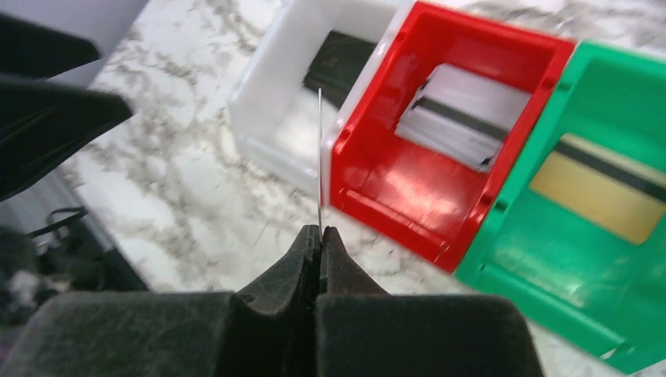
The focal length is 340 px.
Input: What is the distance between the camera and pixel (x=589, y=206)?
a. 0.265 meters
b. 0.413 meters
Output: a
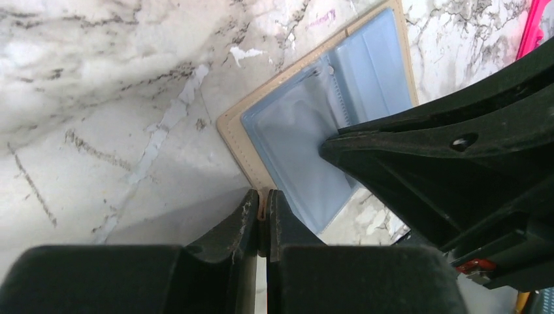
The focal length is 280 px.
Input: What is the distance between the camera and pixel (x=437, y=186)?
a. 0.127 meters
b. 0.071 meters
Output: a
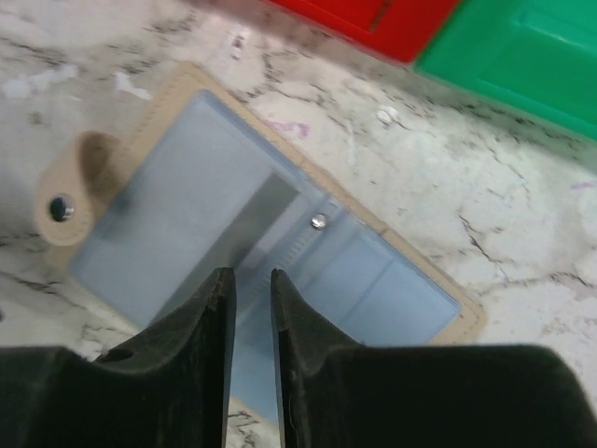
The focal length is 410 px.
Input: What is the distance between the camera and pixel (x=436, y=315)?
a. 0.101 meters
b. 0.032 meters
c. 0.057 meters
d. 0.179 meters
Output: d
